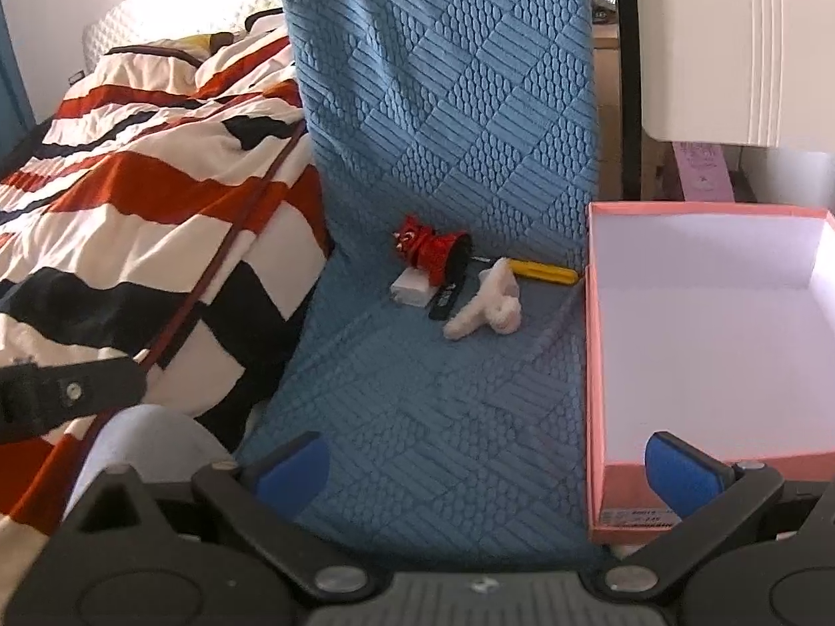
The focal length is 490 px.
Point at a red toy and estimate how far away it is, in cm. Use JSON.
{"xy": [444, 256], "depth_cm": 57.4}
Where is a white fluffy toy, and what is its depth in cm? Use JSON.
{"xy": [496, 305], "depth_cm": 53.4}
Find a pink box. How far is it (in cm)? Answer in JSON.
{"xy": [747, 331], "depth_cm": 49.8}
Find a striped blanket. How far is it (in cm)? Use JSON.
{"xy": [73, 262], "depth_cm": 41.1}
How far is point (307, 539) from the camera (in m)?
0.06
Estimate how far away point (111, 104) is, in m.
0.98
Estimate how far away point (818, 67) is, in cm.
39.6
